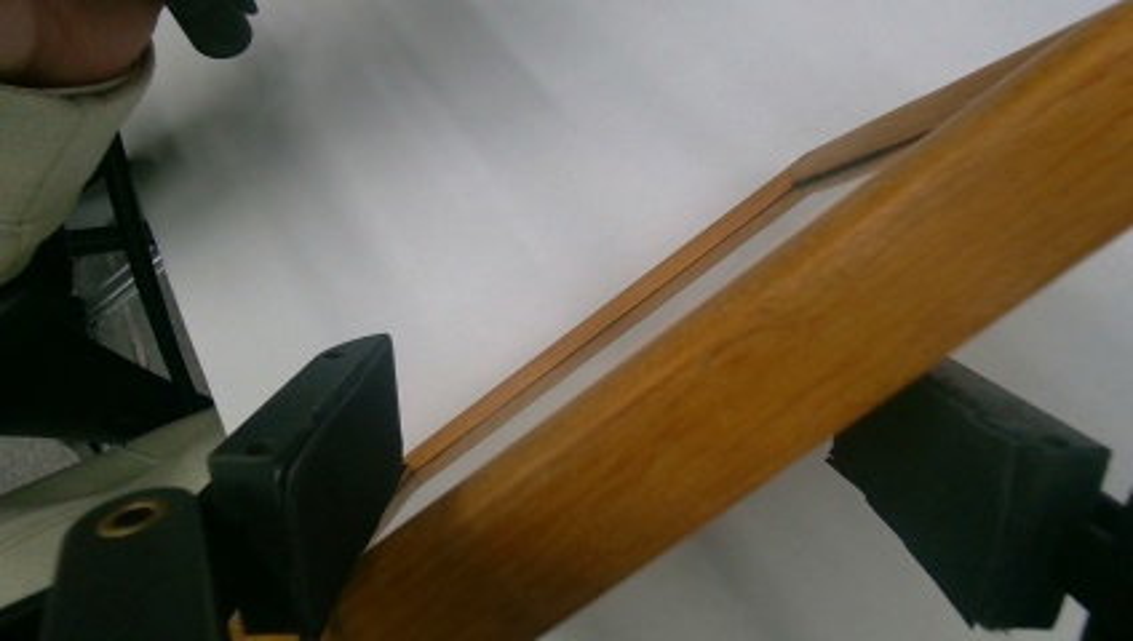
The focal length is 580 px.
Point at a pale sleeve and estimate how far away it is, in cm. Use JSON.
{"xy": [57, 126], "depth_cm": 20.8}
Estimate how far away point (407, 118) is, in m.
0.244
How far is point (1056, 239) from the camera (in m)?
0.061
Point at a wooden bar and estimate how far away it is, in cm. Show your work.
Position in the image: (998, 204)
Edges: (714, 297), (819, 442)
Span in pixels = sqrt((819 - 714)^2 + (442 - 297)^2) = 179 px
Real span ≈ 2.0 cm
Depth = focal length * real span / span in pixels = 580 * 2.0 / 179 = 6.5 cm
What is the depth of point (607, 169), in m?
0.211
